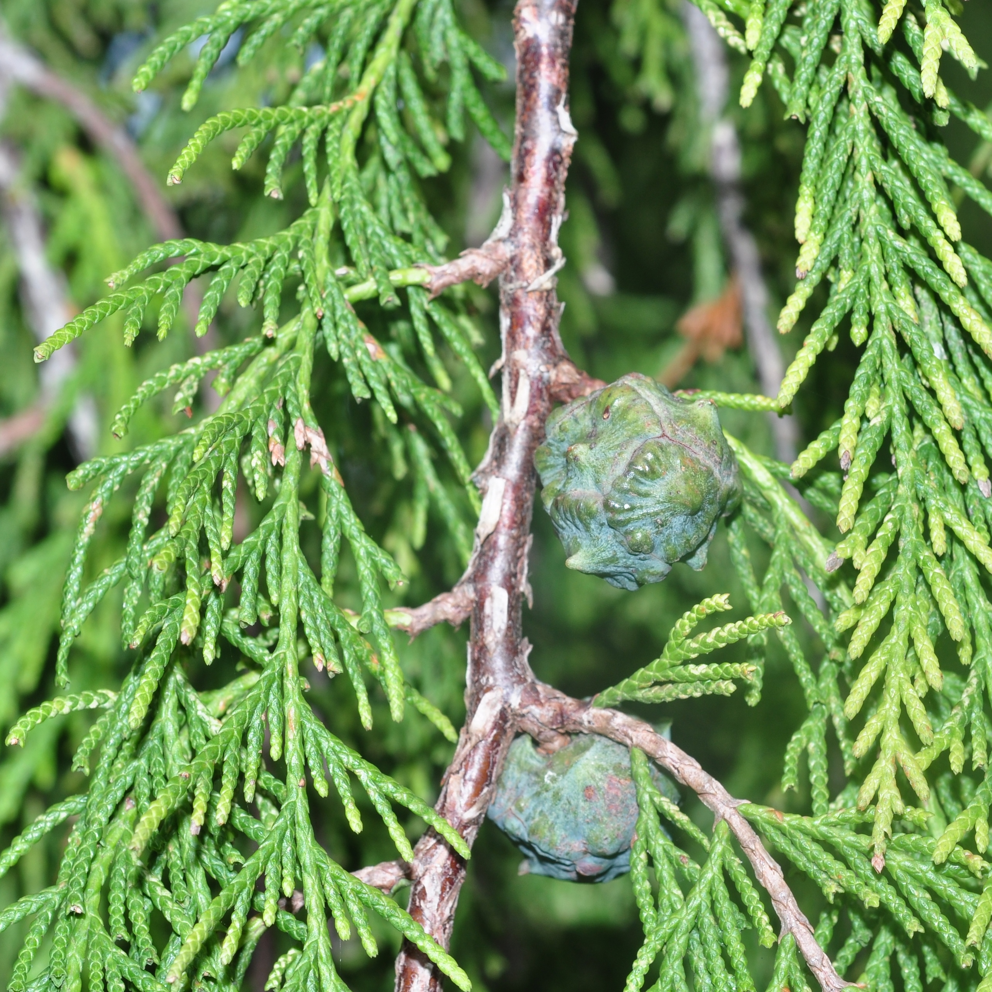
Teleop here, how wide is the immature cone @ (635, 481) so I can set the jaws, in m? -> 0.015 m
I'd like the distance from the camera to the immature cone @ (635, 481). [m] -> 0.103 m
